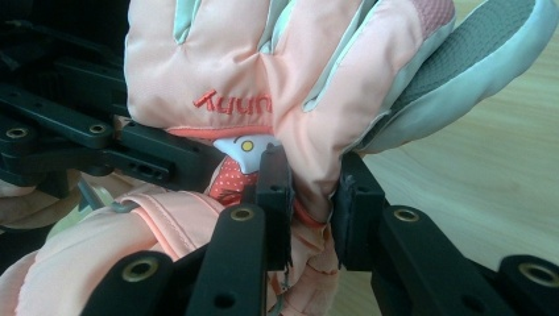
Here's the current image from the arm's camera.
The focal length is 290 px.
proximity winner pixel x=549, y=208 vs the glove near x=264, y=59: The glove near x=264, y=59.
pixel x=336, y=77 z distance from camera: 3.0 inches.
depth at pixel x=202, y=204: 3.6 inches.
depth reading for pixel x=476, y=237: 8.0 inches.
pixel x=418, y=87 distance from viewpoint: 3.3 inches.
